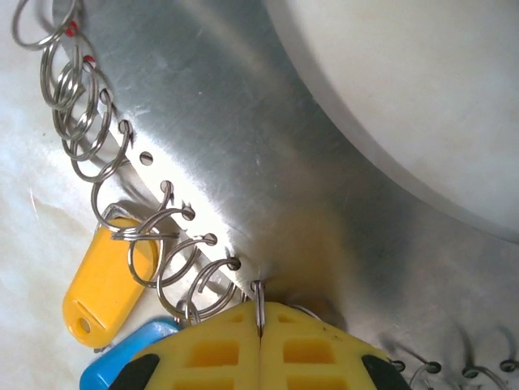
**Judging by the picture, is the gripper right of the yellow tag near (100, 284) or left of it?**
Right.

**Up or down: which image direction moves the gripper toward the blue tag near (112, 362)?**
Down.

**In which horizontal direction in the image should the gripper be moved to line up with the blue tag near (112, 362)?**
Left.

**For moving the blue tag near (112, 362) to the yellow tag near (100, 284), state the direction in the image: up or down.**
Up.

